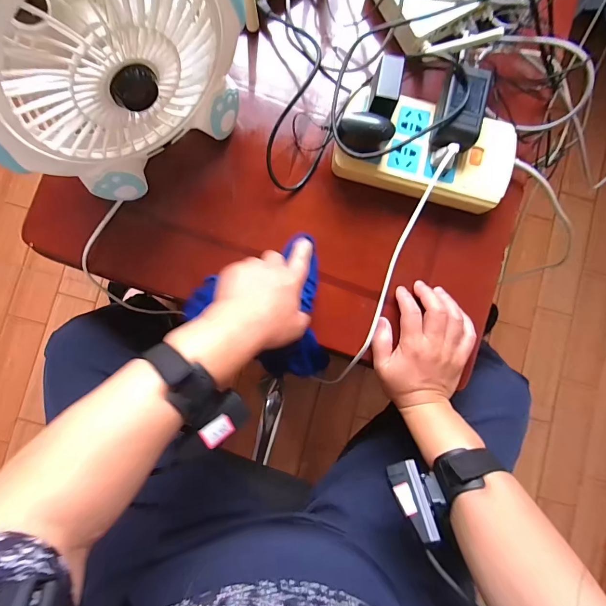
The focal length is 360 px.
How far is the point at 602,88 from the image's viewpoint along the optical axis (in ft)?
3.251

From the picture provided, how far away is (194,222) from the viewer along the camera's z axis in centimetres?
42.3

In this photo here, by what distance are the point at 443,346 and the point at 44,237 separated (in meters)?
0.483

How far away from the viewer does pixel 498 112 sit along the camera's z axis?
1.405 ft

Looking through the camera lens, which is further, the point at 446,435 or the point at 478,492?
the point at 446,435

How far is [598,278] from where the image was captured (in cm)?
101.1

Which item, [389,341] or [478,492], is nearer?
[478,492]

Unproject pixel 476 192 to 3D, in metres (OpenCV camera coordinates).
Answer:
(0.199, -0.130, 0.413)

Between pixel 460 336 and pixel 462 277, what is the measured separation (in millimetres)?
78

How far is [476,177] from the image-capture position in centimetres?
40.9

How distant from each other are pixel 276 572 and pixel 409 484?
16.3cm

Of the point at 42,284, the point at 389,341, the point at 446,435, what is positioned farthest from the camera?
the point at 42,284

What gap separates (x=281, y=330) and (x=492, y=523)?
0.765ft

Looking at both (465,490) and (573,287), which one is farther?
(573,287)

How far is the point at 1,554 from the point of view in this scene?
0.184 m

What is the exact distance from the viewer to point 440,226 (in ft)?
1.420

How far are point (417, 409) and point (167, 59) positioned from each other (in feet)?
1.362

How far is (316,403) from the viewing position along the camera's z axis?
93.8 cm

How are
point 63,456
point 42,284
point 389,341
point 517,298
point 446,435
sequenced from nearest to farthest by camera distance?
point 63,456
point 446,435
point 389,341
point 42,284
point 517,298

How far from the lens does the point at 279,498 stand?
56.9 cm

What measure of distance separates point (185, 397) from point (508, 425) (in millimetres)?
460

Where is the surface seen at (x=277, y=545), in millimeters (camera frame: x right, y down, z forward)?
(-29, 257, 402)

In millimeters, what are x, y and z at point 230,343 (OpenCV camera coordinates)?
(-63, 33, 303)
